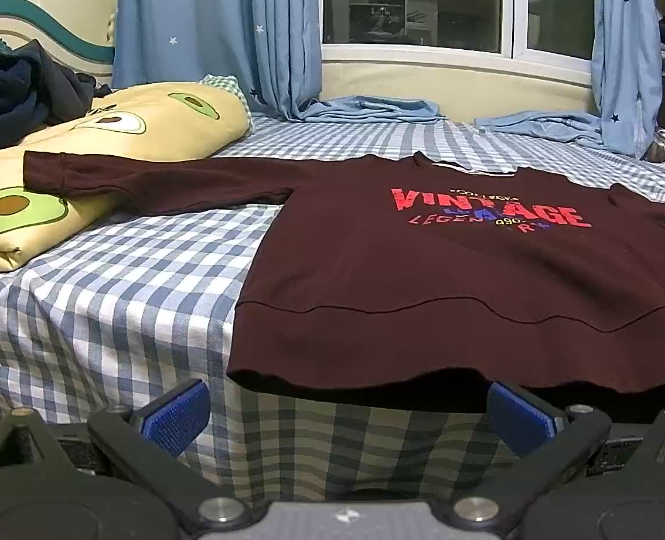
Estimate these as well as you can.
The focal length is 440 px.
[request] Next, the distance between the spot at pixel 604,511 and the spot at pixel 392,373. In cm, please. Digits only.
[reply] 22.2
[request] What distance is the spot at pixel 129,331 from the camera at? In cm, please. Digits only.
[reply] 33.1
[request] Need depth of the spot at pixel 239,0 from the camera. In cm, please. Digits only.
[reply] 140.6
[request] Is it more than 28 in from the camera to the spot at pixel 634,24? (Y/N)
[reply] Y.
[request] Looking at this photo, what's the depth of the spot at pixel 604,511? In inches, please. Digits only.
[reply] 1.9
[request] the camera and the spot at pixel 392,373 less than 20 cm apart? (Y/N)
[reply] N.
